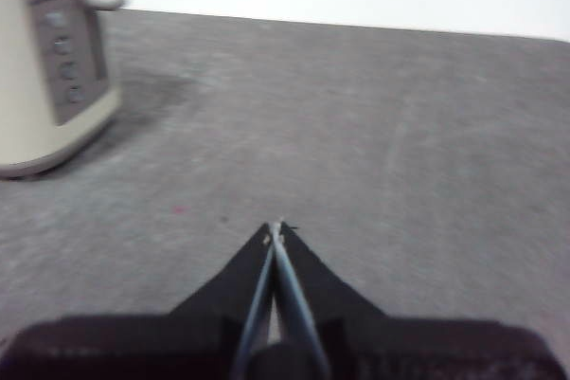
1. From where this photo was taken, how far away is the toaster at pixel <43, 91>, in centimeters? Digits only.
32.6
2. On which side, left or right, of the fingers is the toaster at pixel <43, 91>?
left
